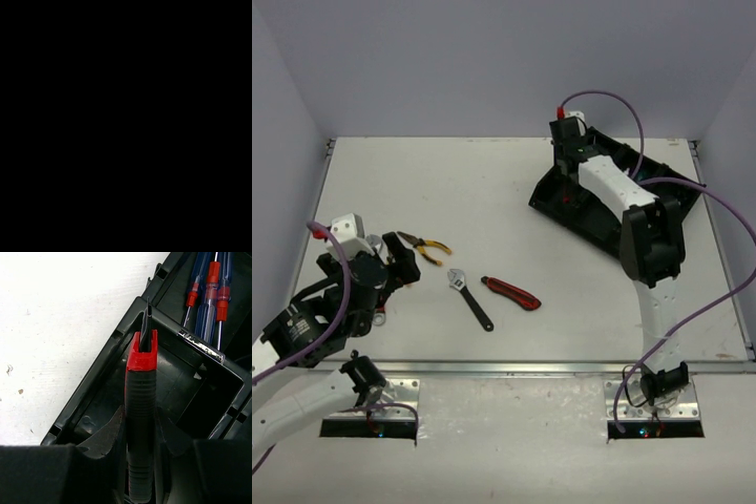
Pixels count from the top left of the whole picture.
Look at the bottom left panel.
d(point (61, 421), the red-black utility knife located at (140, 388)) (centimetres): 8.4
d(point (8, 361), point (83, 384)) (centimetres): 12.4
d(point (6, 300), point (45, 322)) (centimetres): 4.8
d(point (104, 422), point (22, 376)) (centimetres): 10.6
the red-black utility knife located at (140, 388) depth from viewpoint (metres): 0.111
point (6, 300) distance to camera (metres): 0.239
